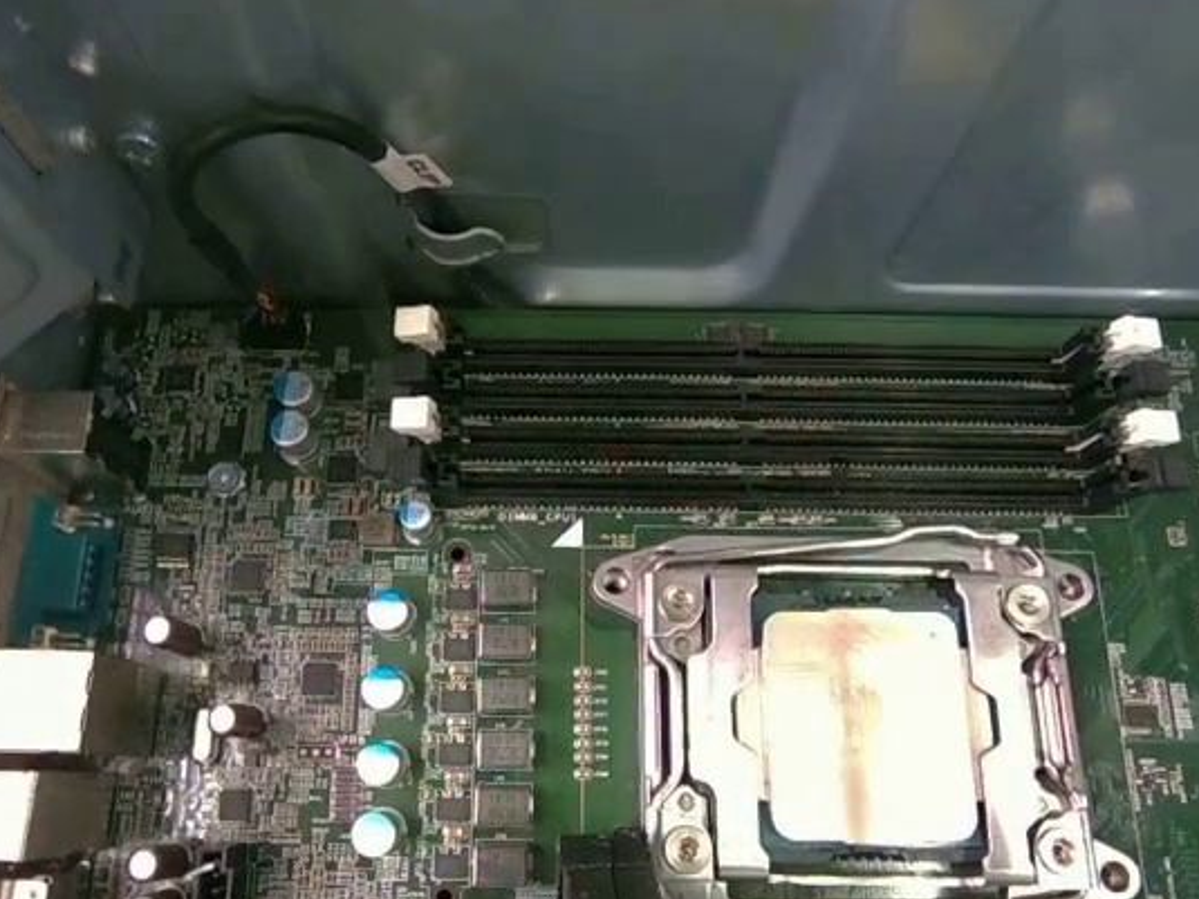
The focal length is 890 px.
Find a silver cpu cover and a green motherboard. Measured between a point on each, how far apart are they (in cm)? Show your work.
Silver cpu cover: at (861, 740), depth ~ 16.6 cm
Green motherboard: at (274, 561), depth ~ 18.2 cm
Gap across the image ~ 12.0 cm
Depth gap = 18.2 - 16.6 = 1.6 cm
Total distance = sqrt(gap across the image**2 + depth gap**2) = sqrt(12.0**2 + 1.6**2) = 12.1 cm
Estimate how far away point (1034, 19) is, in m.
0.125
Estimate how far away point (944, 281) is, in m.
0.190
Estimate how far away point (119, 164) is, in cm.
14.8
